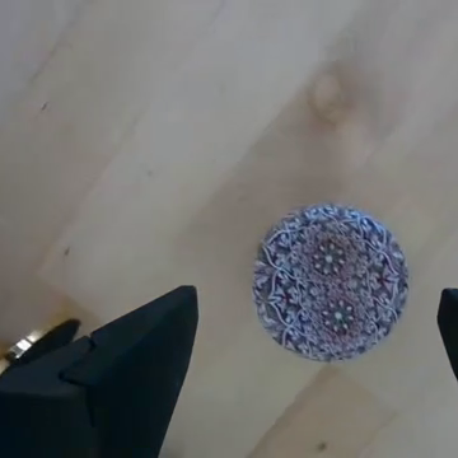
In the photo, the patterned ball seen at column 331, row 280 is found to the right of the gripper.
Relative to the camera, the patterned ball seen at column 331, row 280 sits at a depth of 16.2 centimeters.
